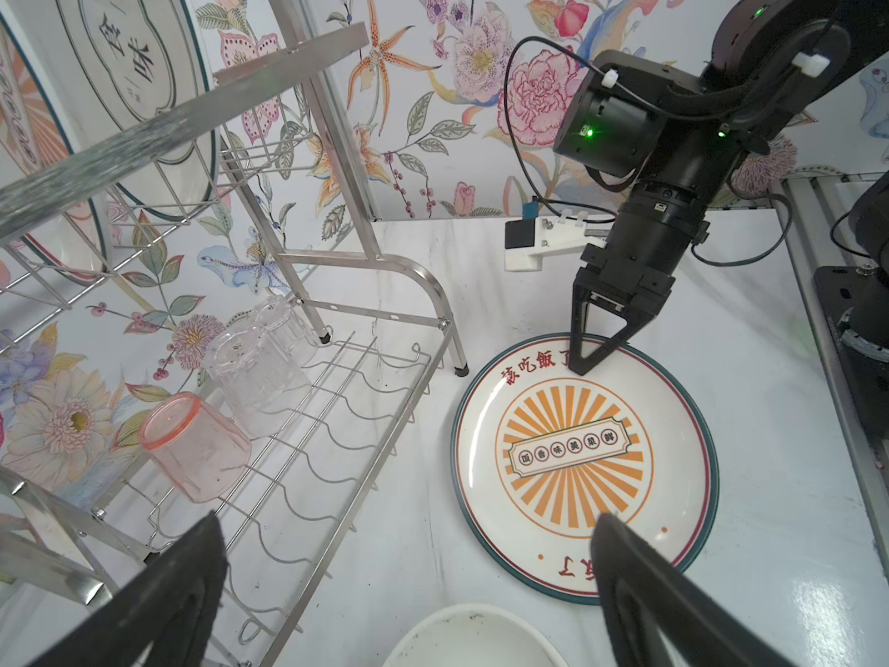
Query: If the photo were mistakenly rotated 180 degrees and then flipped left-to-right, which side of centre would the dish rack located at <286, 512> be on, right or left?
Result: left
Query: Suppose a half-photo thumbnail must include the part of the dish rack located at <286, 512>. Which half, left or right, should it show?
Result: left
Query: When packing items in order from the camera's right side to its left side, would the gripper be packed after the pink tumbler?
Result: no
